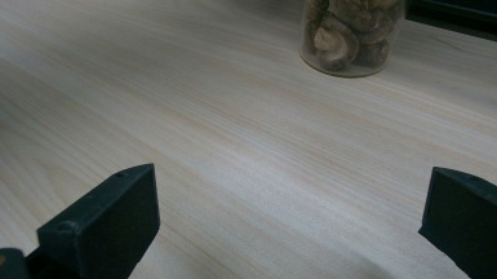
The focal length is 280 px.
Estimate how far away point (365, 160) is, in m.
0.14
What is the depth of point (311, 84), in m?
0.18
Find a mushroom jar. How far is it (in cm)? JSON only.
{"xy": [350, 27], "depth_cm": 16.5}
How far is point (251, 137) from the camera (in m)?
0.15
